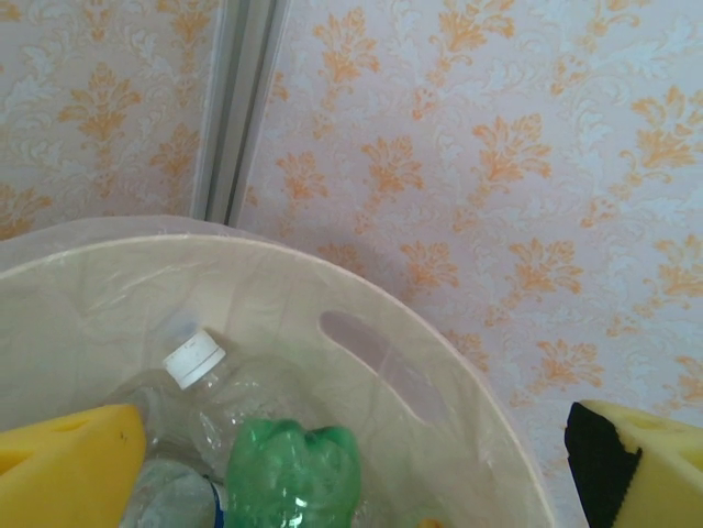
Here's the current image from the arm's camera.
the white cap seen at (192, 358) depth ... 246 mm
the bin seen at (439, 363) z-depth ... 223 mm
the spot at (349, 414) distance to camera ... 271 mm
the spot at (230, 415) depth value ... 258 mm
measured distance the spot at (349, 414) to the bin seen at (439, 363) ... 79 mm
the spot at (82, 388) depth estimate ... 219 mm
the spot at (346, 48) distance from lens ... 323 mm
nearest to cam (the spot at (216, 288)|the spot at (171, 145)) ... the spot at (216, 288)
